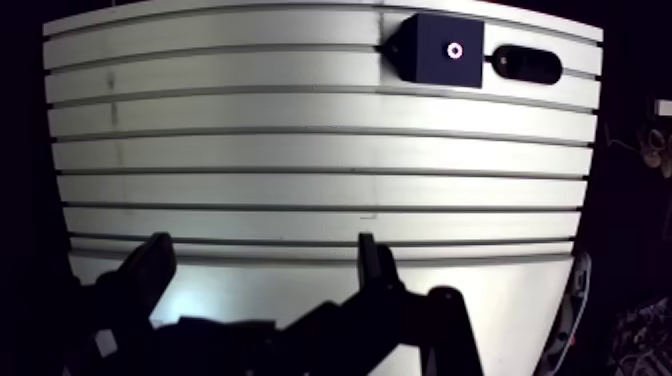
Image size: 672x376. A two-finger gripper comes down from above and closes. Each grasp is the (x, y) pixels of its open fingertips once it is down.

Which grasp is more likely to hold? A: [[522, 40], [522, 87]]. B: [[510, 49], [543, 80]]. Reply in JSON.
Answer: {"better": "A", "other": "slips"}

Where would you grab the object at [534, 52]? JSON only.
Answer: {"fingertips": [[526, 88], [528, 40]]}

